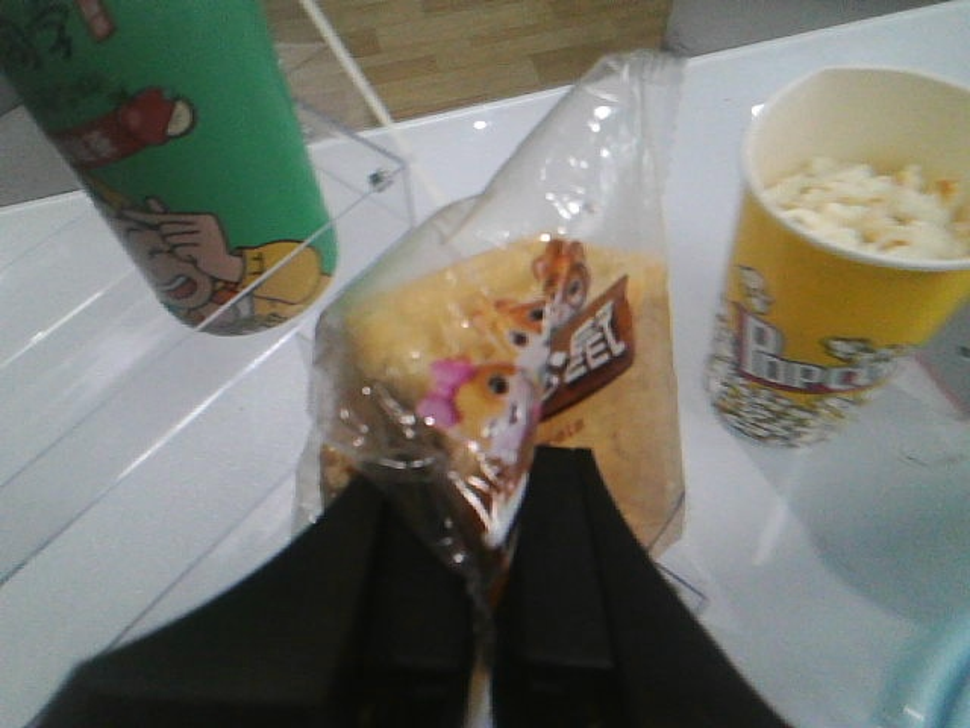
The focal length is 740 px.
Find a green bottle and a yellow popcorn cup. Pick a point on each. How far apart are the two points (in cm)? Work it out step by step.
Green bottle: at (162, 99), depth ~ 18.2 cm
Yellow popcorn cup: at (820, 317), depth ~ 31.5 cm
Gap in the image plane ~ 22.5 cm
Depth gap = 31.5 - 18.2 = 13.3 cm
Total distance = sqrt(gap in the image plane**2 + depth gap**2) = sqrt(22.5**2 + 13.3**2) = 26.1 cm
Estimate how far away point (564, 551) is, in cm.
8.6
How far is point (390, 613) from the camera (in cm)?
7.9
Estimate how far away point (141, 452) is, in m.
0.465
